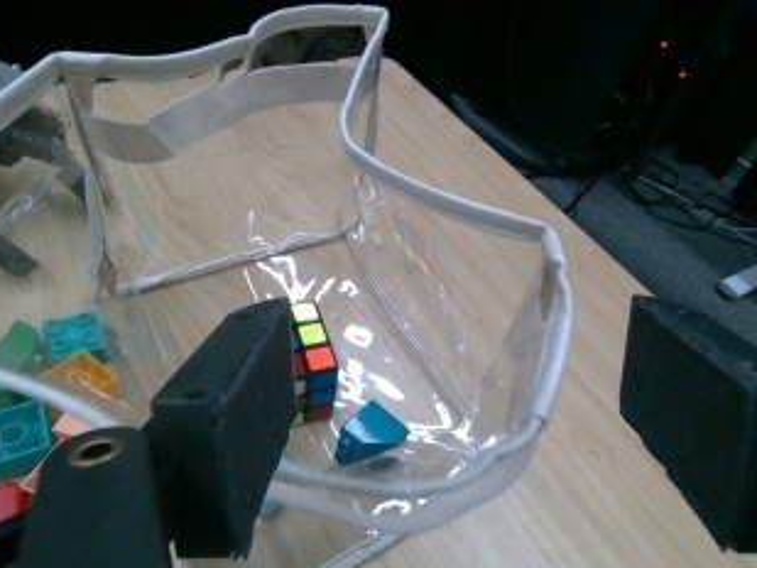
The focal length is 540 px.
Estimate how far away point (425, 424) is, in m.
0.363
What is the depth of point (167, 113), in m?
0.284
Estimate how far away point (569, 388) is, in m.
0.411
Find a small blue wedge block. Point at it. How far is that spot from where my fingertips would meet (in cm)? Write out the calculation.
Where the fingertips would meet: pixel (455, 325), depth ≈ 11.2 cm
Small blue wedge block: pixel (373, 432), depth ≈ 31.5 cm
Forward = object depth − fingertip depth = 31.5 − 11.2 = 20.3 cm
Right of the fingertips ≈ -3.2 cm
Down from the fingertips ≈ 7.5 cm
Total distance = √(forward² + right² + down²) = √(20.3² + (-3.2)² + 7.5²) = 21.9 cm
